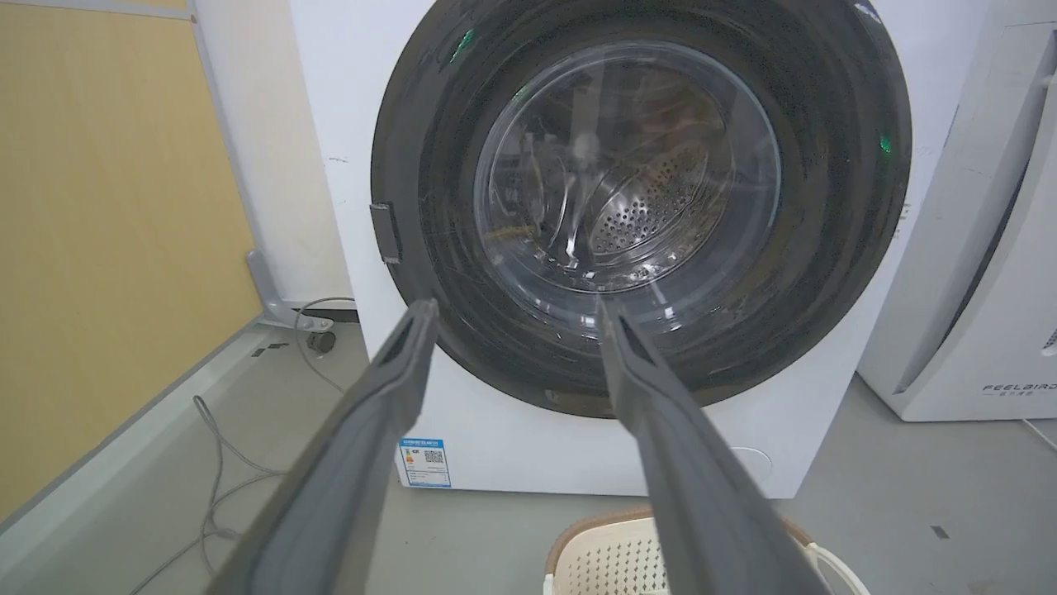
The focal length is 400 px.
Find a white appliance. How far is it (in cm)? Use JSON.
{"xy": [556, 135], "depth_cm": 40.0}
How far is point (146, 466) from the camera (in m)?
0.727
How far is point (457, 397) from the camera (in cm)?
53.3
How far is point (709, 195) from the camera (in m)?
0.425
